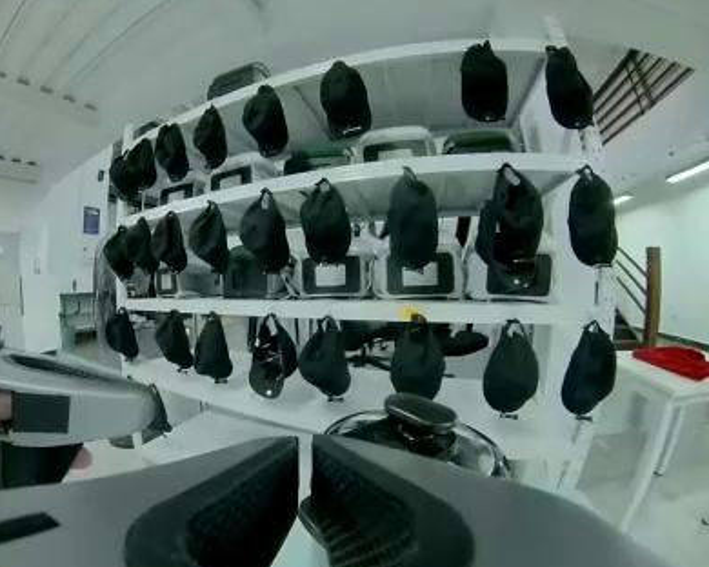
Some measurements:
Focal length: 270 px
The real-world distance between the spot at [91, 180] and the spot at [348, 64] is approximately 4.71 m.
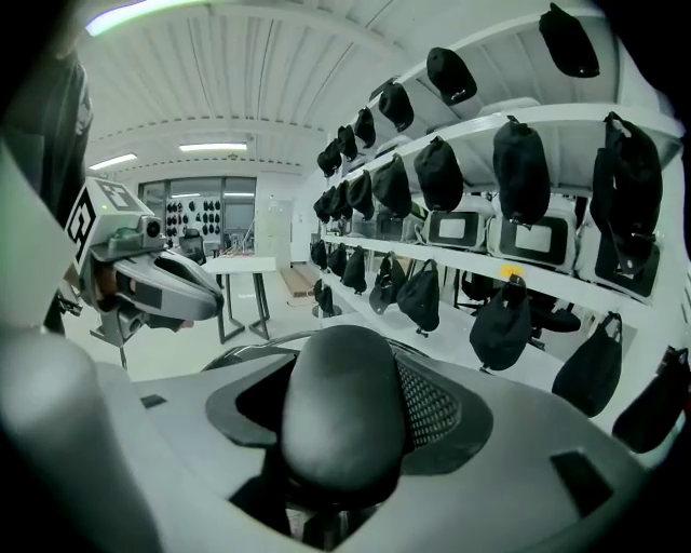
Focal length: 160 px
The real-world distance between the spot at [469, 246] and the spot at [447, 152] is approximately 0.37 m.
